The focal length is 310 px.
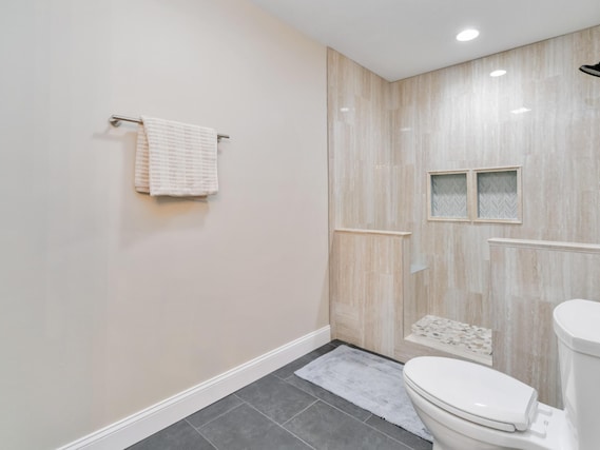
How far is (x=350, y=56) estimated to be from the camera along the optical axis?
9.23 ft

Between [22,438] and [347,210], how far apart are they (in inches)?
95.0

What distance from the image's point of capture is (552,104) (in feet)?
7.91

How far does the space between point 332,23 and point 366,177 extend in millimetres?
1329

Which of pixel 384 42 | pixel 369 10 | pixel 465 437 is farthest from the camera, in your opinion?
pixel 384 42

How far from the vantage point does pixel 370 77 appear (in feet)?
10.1

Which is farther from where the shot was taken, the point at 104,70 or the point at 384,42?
the point at 384,42

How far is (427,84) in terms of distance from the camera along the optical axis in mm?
3098

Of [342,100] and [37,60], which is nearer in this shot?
[37,60]

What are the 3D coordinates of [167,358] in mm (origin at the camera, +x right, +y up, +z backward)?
(-717, -726, -1713)

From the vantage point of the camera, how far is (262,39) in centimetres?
214

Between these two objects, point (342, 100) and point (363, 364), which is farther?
point (342, 100)

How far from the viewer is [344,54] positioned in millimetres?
2779

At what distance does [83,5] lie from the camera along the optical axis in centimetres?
143

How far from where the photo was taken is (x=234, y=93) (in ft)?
6.54

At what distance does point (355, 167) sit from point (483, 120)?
1216 mm

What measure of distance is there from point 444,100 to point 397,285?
6.31 ft

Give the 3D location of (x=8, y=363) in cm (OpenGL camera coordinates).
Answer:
(-115, -55, -128)

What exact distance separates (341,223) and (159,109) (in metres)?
1.68

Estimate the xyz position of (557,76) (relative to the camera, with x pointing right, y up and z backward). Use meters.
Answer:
(2.04, 1.18, -2.38)

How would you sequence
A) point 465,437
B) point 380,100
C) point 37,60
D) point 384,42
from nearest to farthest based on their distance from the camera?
point 465,437
point 37,60
point 384,42
point 380,100

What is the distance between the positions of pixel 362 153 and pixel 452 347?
1.83 meters

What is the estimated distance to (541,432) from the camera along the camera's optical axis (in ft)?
3.40
